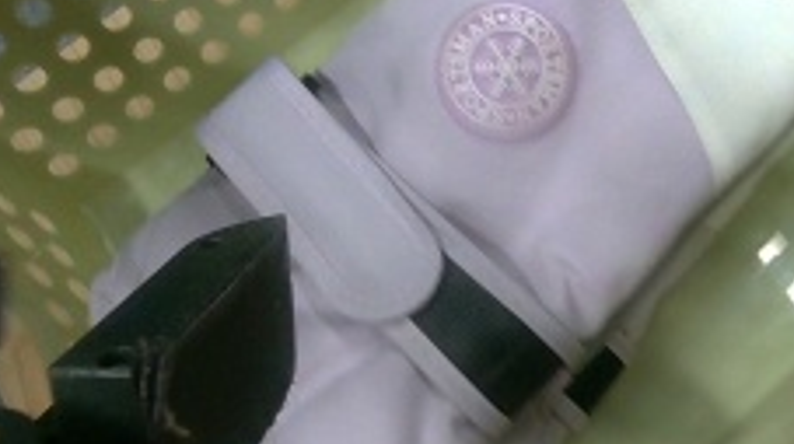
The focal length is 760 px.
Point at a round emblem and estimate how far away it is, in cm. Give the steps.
Location: (508, 50)
Opposite edges: (505, 5), (505, 138)
Size in the image = 138 − 5 = 133 px
Real size ≈ 2.9 cm
Distance from the camera = focal length × real size ÷ size in the image = 760 × 2.9 ÷ 133 = 16.6 cm
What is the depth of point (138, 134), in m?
0.25
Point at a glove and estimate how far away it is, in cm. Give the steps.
Location: (599, 50)
Opposite edges: (372, 14), (659, 260)
Size in the image = √((659 − 372)² + (260 − 14)²) = 378 px
Real size ≈ 8.7 cm
Distance from the camera = focal length × real size ÷ size in the image = 760 × 8.7 ÷ 378 = 17.5 cm
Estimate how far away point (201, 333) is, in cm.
6.1
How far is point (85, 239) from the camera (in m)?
0.24
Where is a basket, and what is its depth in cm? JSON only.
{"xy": [1, 120], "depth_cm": 21.9}
